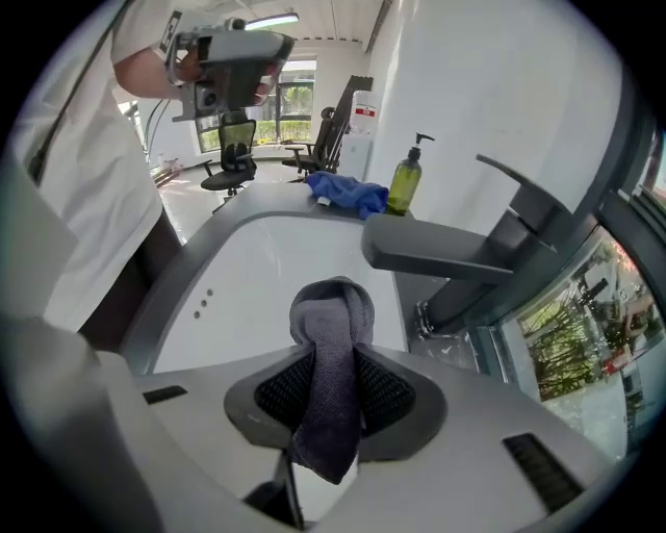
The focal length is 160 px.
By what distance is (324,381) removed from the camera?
9.6 centimetres

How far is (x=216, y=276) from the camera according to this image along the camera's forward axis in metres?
0.213

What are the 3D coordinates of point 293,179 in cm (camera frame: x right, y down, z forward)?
(-77.2, -163.0, 258.7)

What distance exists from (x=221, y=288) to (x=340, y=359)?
20.2 cm

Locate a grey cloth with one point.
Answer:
[331, 311]

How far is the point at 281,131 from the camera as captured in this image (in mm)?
3069

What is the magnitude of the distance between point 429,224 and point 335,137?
7.787 feet

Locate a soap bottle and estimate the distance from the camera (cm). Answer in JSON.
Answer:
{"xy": [404, 179], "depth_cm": 30.2}

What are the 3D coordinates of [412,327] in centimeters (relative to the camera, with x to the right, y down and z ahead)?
(9.1, 7.0, 17.1)

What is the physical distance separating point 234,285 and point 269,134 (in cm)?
478.9

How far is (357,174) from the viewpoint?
158.9 cm

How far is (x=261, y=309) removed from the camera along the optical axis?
192 mm

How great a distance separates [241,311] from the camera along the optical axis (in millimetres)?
186

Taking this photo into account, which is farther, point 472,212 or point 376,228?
point 472,212

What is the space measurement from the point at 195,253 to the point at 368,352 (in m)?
0.317

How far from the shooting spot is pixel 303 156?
6.167ft

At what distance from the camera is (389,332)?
17.9cm

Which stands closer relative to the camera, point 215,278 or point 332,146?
point 215,278

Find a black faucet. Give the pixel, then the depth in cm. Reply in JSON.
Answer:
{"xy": [446, 250], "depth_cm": 8.3}

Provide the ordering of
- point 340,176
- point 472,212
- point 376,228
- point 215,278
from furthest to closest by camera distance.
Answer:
1. point 340,176
2. point 472,212
3. point 215,278
4. point 376,228
